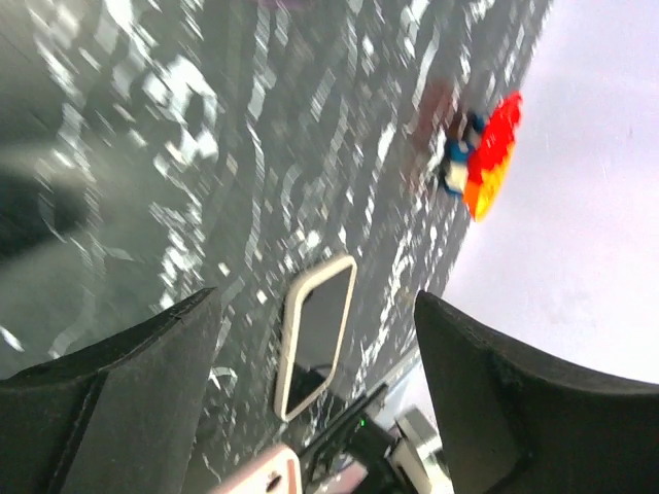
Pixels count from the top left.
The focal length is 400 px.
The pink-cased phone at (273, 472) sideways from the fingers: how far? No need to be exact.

3 centimeters to the left.

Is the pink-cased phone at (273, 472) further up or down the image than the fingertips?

Down.

